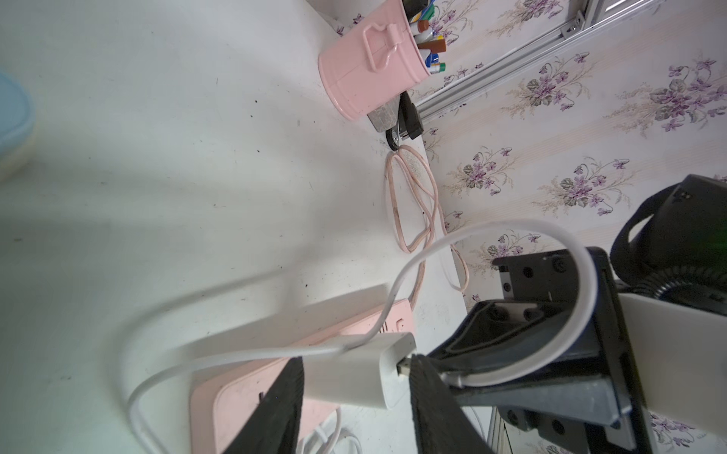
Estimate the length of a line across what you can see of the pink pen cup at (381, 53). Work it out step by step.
Real span ~ 11.4 cm
Opposite edges: (325, 88), (412, 35)
Span in pixels = sqrt((412 - 325)**2 + (88 - 35)**2) = 102 px
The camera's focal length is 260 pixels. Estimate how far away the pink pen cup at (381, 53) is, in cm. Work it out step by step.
Distance = focal length * real span / span in pixels = 260 * 11.4 / 102 = 29.1 cm
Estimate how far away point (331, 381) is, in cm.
13.4
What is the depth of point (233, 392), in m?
0.123
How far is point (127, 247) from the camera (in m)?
0.124
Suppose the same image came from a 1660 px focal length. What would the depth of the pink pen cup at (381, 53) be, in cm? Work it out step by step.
Distance = focal length * real span / span in pixels = 1660 * 11.4 / 102 = 185.5 cm
